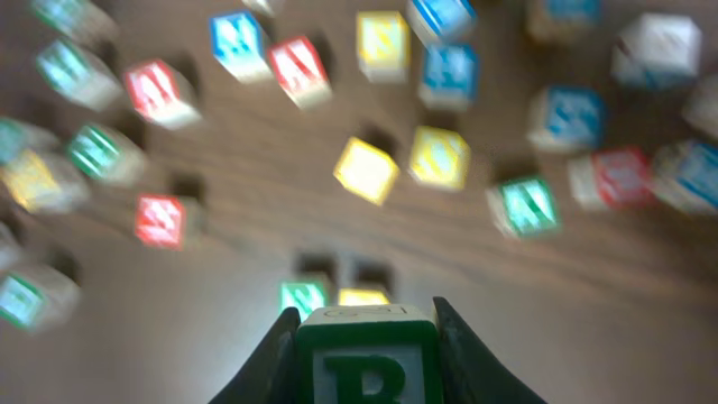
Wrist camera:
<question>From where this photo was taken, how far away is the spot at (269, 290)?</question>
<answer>27.3 cm</answer>
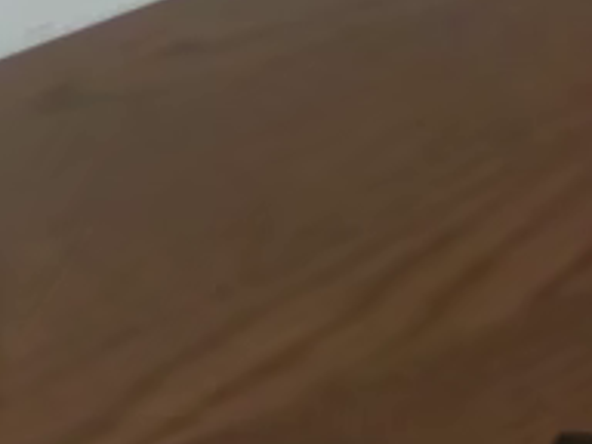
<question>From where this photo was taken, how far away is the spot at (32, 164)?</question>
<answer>48.3 cm</answer>
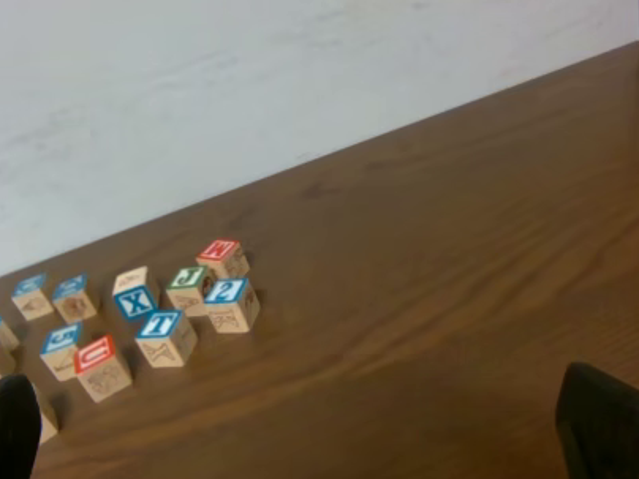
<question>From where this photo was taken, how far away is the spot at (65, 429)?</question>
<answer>35.3 cm</answer>
